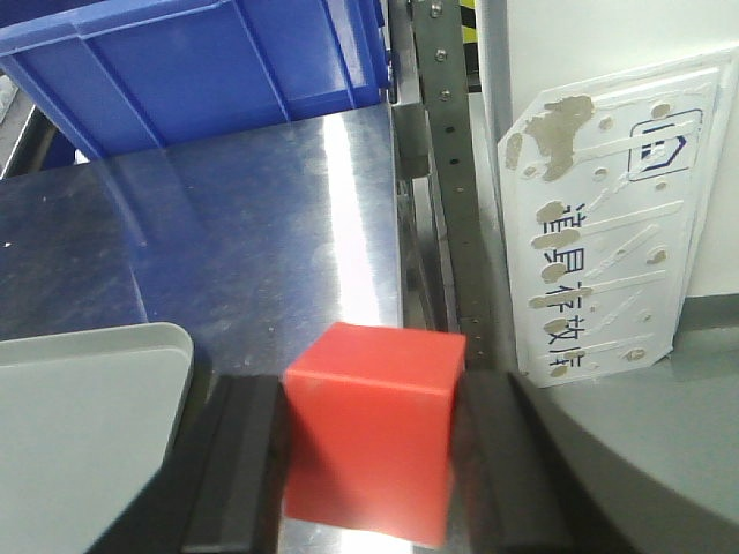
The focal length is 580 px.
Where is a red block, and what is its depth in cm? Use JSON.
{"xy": [370, 438], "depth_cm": 10.9}
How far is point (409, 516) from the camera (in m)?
0.116
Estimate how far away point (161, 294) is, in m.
0.418
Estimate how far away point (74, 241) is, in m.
0.486
